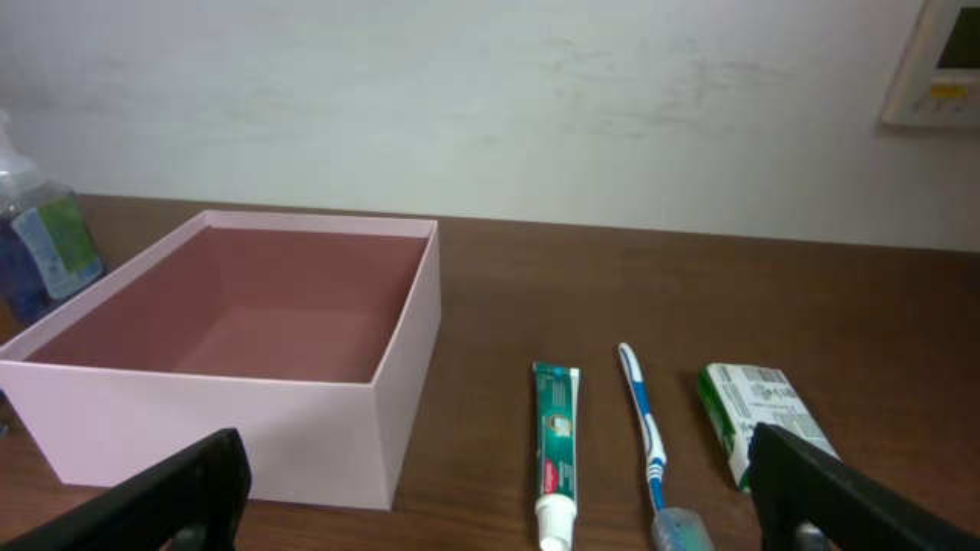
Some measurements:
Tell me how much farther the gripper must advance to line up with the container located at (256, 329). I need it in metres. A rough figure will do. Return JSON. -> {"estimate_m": 0.29}
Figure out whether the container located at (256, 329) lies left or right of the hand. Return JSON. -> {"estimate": "left"}
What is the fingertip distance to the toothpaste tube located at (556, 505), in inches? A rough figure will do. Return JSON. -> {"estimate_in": 7}
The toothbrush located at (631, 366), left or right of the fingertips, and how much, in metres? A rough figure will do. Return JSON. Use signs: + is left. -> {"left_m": -0.11}
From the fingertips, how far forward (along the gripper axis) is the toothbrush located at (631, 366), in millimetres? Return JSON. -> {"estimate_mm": 236}
